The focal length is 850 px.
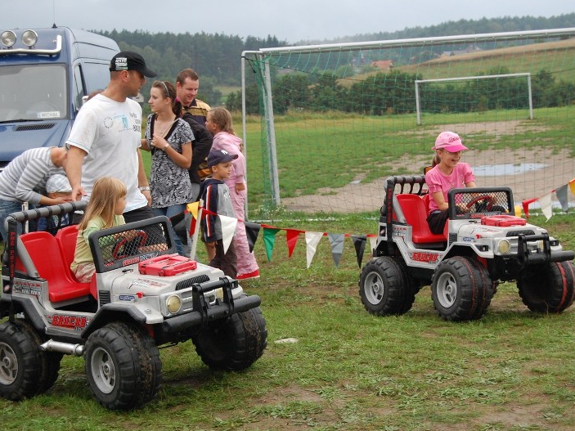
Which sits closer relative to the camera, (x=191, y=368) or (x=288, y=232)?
(x=191, y=368)

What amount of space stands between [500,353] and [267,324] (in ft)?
7.27

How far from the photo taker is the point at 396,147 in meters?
18.7

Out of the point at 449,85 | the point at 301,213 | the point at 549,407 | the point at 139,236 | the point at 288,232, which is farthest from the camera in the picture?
the point at 449,85

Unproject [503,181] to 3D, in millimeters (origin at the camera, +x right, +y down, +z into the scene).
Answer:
(4177, -649, 16299)

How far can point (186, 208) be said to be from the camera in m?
8.04

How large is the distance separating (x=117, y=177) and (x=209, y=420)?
2083 millimetres

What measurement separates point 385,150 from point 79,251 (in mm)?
14545

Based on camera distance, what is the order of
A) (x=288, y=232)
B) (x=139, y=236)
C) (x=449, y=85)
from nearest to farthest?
(x=139, y=236)
(x=288, y=232)
(x=449, y=85)

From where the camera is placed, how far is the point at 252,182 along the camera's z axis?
60.9 feet

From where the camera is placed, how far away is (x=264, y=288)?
9159 mm

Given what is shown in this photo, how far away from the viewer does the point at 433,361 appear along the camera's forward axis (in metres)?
5.94

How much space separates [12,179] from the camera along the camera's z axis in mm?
8228

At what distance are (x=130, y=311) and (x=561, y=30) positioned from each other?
10611 mm

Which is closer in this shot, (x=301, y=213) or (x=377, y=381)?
(x=377, y=381)

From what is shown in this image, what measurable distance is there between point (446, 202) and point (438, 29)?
41027 mm

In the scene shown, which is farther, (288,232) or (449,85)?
(449,85)

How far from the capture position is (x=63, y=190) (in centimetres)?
821

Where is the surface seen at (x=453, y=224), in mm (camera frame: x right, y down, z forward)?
(1421, 77, 7219)

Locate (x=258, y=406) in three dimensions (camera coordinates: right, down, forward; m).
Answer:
(-0.18, 1.18, 5.20)

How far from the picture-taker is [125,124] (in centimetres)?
626

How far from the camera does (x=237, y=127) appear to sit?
20.9 meters

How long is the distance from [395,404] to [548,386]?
97 centimetres
